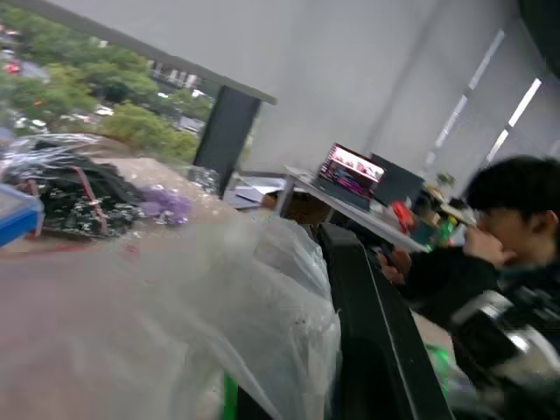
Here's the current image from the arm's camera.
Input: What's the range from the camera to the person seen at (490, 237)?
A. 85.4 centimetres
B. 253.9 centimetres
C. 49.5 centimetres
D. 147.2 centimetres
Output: A.
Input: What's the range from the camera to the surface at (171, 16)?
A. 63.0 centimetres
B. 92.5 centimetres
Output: B.
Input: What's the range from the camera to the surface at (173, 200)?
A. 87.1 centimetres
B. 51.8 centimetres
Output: B.
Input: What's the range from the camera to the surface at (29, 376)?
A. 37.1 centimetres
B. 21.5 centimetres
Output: B.
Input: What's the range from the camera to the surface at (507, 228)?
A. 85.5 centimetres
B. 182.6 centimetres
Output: A.
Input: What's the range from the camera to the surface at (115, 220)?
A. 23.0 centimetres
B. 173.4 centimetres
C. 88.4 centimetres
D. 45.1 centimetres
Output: D.
